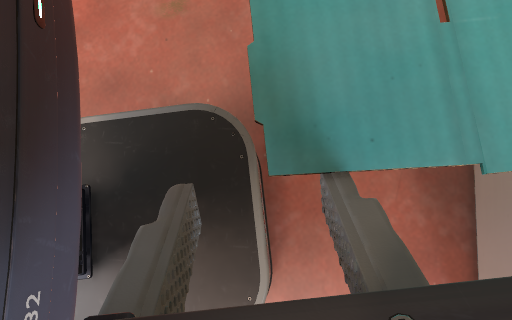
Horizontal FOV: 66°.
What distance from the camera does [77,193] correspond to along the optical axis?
0.609 feet

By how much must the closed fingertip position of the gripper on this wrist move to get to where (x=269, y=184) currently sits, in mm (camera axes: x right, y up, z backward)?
(34, -49, -867)

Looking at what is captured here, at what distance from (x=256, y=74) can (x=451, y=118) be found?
78 mm

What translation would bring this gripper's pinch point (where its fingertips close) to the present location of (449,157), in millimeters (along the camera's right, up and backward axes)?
(73, 16, 11)

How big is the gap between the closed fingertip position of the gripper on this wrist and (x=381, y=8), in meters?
0.093

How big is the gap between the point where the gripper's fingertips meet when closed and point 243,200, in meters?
0.615

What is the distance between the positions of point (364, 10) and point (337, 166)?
0.220ft

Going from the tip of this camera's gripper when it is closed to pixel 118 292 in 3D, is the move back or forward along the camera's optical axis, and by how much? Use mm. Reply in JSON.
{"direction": "back", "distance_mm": 61}

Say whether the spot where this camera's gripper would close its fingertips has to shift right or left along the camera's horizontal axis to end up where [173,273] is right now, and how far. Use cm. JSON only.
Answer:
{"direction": "left", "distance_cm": 2.5}

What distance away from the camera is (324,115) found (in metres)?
0.154

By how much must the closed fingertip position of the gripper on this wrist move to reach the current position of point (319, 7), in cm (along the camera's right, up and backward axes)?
(2.5, 7.8, 0.0)

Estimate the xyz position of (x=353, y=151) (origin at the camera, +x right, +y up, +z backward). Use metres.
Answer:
(0.037, 0.003, -0.151)

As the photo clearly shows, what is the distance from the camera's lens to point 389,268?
97mm

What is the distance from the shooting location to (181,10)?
114.7 centimetres

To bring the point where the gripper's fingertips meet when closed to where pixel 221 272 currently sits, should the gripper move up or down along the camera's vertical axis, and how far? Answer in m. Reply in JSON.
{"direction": "down", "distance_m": 0.197}

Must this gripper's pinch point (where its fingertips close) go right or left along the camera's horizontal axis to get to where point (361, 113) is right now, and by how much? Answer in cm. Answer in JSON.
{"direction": "right", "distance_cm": 4.0}

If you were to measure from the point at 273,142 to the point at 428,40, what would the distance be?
0.253 ft

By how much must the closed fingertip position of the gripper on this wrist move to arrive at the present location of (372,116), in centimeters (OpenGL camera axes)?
(4.4, 3.2, 0.9)

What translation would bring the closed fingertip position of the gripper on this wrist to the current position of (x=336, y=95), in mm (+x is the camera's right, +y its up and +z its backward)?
(30, 40, 8)

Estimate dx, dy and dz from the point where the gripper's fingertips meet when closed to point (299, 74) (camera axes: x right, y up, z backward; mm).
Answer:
(16, 49, 6)
